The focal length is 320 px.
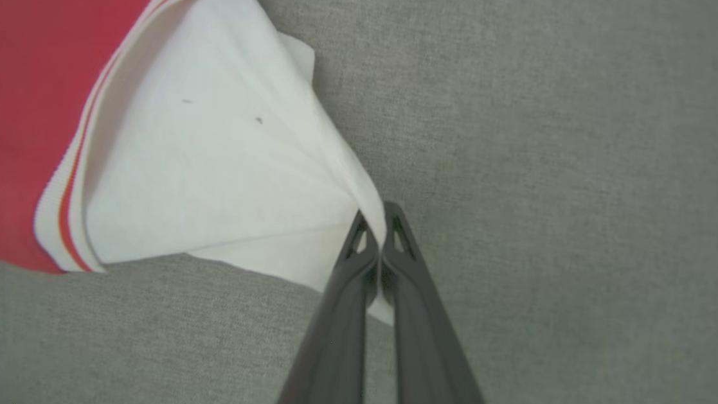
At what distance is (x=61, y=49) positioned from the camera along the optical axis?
15.8 cm

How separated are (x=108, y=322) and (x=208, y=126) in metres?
0.11

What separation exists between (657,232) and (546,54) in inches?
4.24

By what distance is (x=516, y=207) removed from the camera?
0.15m

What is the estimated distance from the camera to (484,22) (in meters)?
0.15

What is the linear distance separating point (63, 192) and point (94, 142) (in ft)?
0.09

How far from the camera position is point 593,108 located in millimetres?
150

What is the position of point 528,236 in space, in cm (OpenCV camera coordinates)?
(8.2, 1.7, 14.8)

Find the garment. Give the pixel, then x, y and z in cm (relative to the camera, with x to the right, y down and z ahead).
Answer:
(209, 157), at (-7.0, -2.1, 14.9)

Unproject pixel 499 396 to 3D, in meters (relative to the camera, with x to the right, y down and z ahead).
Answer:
(0.067, 0.094, 0.146)

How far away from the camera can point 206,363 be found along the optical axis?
0.15 metres

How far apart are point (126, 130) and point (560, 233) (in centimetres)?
21.7

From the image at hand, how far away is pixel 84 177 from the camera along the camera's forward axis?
15.3cm

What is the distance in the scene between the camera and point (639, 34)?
0.502ft

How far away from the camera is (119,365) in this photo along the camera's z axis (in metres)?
0.16
